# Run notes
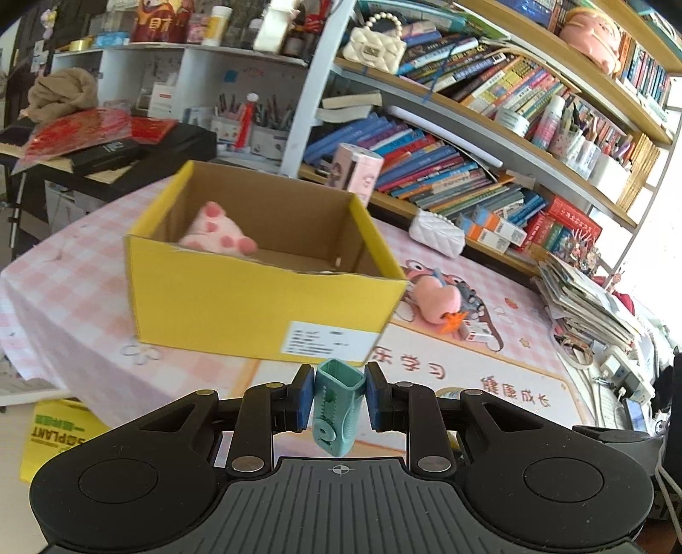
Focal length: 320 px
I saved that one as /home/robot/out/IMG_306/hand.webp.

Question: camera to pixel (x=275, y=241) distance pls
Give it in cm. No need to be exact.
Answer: 44

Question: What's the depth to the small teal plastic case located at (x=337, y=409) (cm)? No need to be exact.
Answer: 13

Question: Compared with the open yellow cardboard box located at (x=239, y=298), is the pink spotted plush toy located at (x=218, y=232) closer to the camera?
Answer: No.

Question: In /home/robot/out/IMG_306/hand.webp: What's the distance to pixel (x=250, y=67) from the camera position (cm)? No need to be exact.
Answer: 80

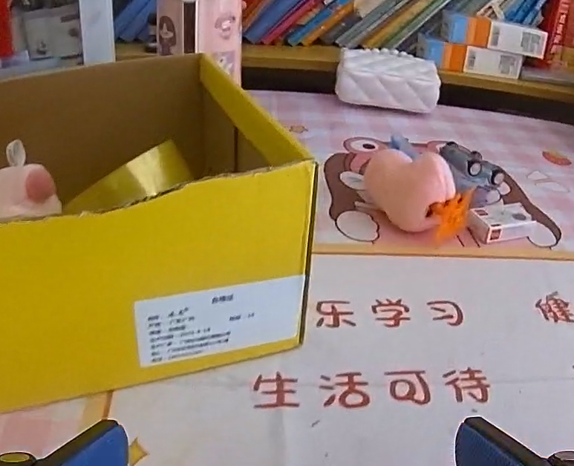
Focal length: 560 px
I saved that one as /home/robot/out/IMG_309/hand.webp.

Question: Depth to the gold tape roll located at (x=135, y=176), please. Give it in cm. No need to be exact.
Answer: 32

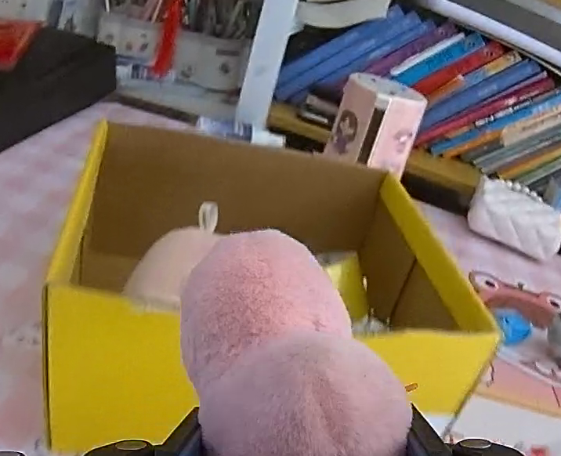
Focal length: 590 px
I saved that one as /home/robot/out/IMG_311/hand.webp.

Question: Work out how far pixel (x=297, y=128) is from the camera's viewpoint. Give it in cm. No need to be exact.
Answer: 77

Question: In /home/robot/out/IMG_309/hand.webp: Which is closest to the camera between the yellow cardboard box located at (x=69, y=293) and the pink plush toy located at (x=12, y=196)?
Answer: yellow cardboard box

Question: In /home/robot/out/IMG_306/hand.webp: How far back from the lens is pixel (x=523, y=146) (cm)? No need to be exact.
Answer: 59

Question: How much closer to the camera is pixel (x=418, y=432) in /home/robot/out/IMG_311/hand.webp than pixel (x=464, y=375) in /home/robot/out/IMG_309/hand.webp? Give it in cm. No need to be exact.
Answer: 19

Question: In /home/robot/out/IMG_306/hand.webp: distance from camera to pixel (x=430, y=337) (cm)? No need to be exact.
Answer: 42

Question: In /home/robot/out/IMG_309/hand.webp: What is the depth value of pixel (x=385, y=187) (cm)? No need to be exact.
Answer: 42

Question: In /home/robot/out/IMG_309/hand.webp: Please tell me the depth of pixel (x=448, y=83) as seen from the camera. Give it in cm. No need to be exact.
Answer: 71

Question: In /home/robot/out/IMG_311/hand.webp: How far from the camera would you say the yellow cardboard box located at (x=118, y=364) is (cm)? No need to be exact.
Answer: 26

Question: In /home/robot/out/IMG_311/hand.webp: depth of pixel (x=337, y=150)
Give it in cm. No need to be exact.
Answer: 57

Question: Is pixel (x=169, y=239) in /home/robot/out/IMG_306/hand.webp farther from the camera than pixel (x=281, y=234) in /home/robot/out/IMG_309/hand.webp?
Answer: Yes.

